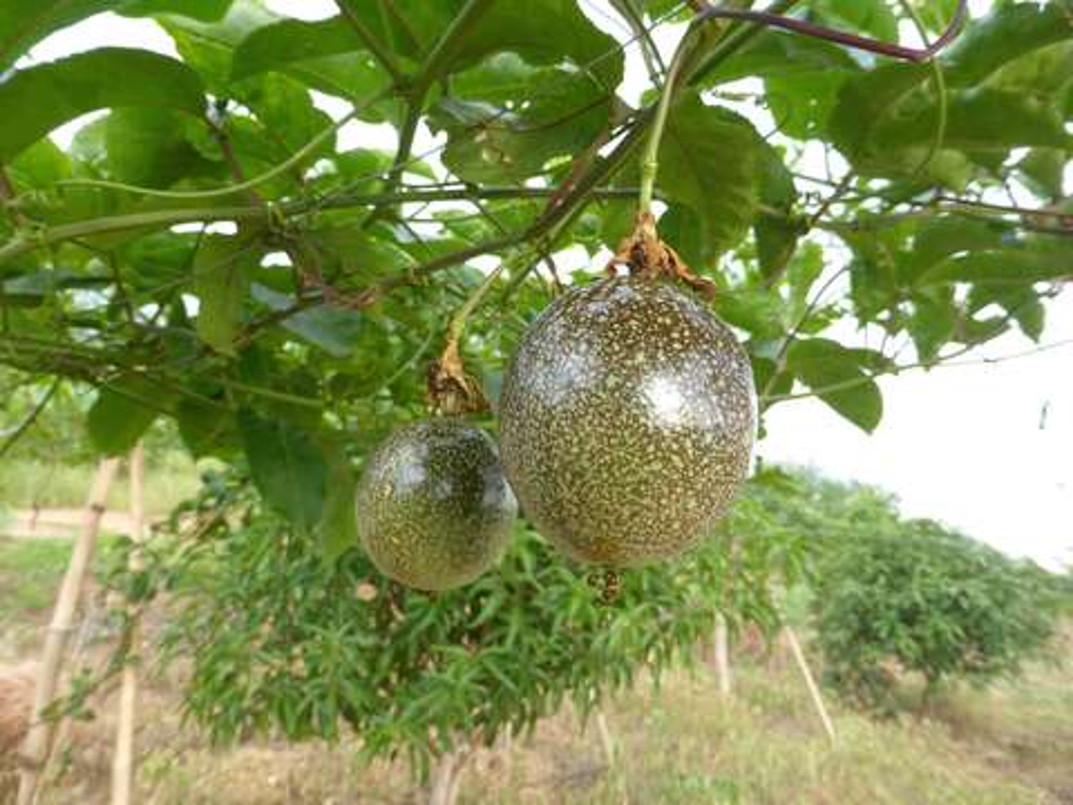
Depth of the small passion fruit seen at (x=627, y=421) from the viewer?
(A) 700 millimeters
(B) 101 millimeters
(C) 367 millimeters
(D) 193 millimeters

(C)

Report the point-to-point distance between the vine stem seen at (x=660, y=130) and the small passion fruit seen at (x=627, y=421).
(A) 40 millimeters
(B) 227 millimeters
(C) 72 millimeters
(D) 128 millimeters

(C)

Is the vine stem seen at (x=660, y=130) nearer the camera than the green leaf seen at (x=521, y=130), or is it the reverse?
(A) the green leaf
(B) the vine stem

(B)

